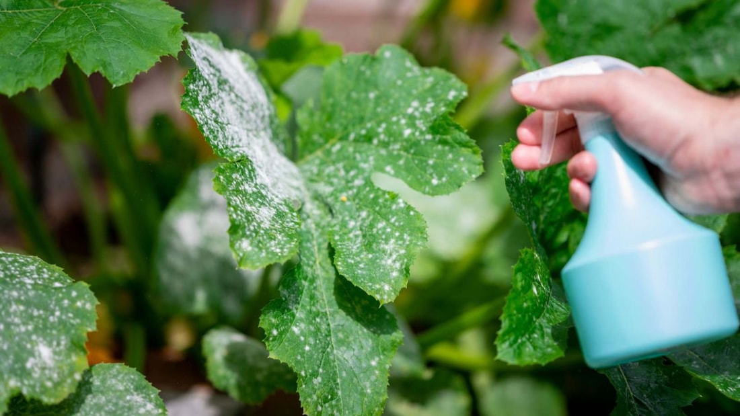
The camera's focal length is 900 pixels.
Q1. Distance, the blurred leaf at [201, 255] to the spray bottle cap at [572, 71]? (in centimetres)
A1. Around 38.3 cm, point to point.

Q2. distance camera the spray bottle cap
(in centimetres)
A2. I'd say 55.2 cm.

